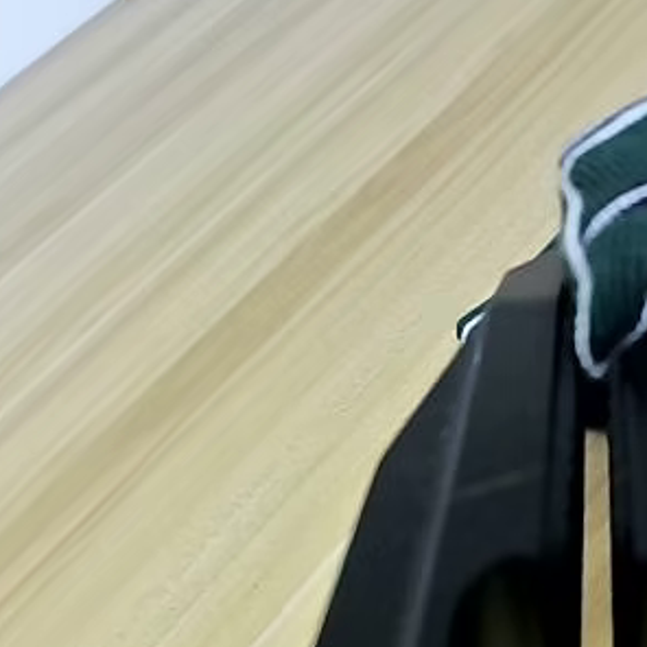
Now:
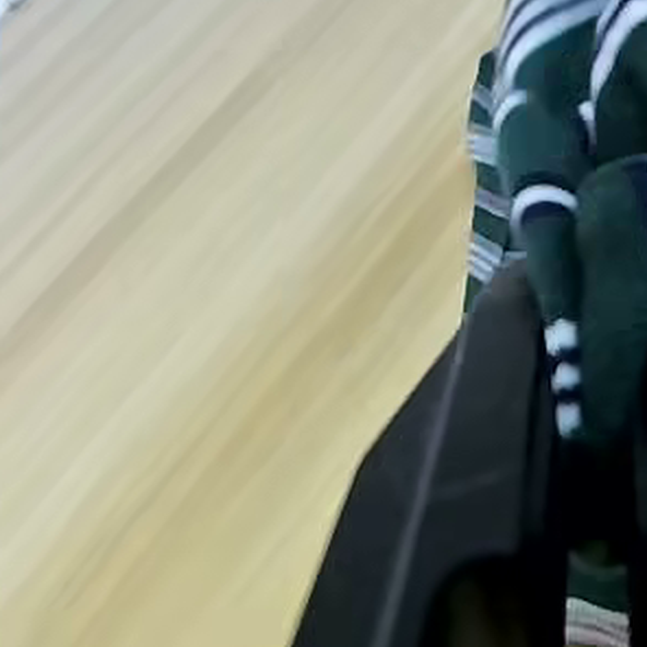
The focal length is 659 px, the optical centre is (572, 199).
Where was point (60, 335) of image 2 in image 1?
[188, 466]
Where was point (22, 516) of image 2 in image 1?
out of view
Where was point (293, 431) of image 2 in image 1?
out of view
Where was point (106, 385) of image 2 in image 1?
[254, 570]
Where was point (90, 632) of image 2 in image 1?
out of view
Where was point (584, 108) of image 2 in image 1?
moved
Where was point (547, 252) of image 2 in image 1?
on the gripper
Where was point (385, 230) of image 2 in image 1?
out of view
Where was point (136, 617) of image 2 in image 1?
out of view
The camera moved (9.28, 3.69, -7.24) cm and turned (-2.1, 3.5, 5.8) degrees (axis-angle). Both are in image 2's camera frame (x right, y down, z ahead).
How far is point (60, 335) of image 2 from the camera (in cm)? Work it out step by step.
Match in image 1: (188, 466)
Lens distortion: small
Corrected for the turn = (188, 466) rotated by (2.1, -3.5, -5.8) degrees = (168, 488)
Shift in y = 488 − 335 = 153 px
Pixels from centre = 488 − 199 = 289 px
Depth = (focal length × move down − pixels from centre × move ahead) ÷ shift = (659 × 3.69 − 289 × (-7.24)) ÷ 153 = (2431.71 − (-2092.36)) ÷ 153 = 4524.07 ÷ 153 = 29.6 cm
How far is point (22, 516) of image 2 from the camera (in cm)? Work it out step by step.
Match in image 1: out of view, so can't triangulate
Estimated depth ≈ 24.1 cm
